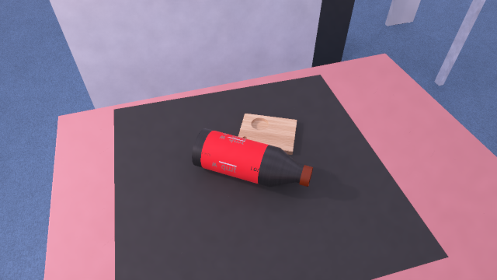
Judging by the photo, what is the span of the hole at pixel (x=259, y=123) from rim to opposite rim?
0.032 metres
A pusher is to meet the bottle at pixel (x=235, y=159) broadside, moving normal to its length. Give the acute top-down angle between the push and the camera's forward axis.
20 deg
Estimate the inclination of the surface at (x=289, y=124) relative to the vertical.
90 deg
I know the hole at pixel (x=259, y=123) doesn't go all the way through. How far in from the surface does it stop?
0.007 metres
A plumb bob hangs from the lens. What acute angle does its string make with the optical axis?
44 deg
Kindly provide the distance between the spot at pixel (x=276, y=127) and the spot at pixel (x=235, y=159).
0.137 metres
